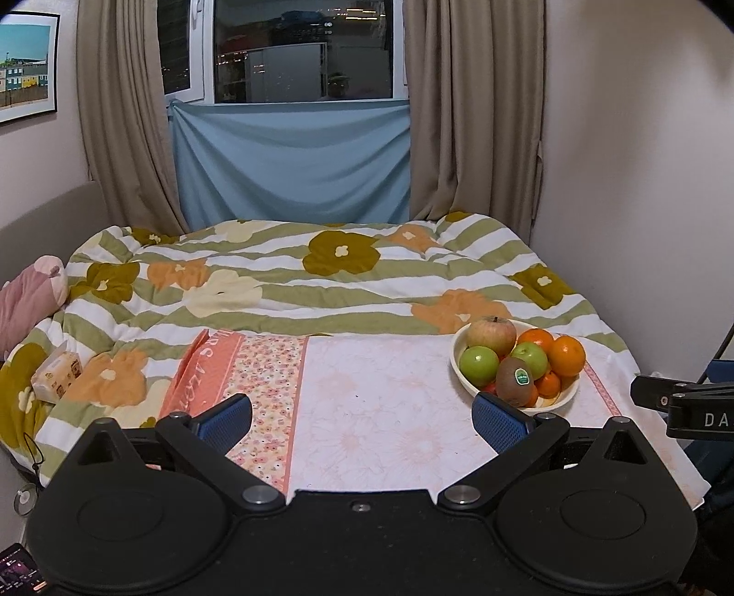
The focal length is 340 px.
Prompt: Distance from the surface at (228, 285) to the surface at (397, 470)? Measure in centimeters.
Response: 85.2 cm

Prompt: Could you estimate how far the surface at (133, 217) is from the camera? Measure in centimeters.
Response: 134.6 cm

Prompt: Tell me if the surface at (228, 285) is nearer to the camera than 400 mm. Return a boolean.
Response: False

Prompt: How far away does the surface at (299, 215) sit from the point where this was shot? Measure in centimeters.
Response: 161.4 cm

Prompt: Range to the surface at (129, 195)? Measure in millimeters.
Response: 1281 mm

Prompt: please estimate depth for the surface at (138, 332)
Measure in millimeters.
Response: 851 mm

